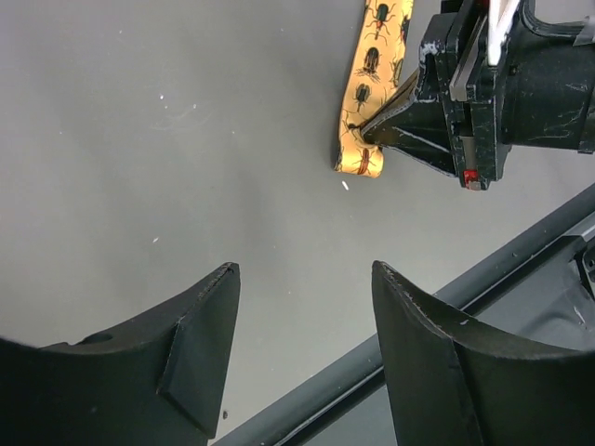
Checking the spot at pixel (363,324) against the spot at pixel (553,219), the farther from the camera turns out to be the spot at pixel (553,219).
From where the picture was taken, the spot at pixel (382,106) is about 25.6 cm away.
Along the camera's viewing axis, the spot at pixel (390,22) is 28.0 cm out.
Of the spot at pixel (103,424) and the spot at pixel (381,243), nearest the camera position is the spot at pixel (103,424).
In this image, the depth of the spot at pixel (370,211) is roughly 29.0 cm.
